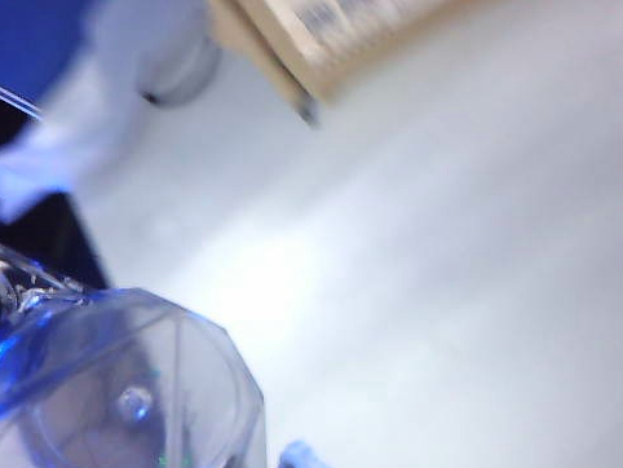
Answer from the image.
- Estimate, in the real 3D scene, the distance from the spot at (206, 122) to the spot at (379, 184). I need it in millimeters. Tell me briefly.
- 143 millimeters or so.
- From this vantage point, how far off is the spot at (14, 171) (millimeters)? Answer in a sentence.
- The depth is 440 millimeters.
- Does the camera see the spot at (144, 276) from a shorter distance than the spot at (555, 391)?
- No.
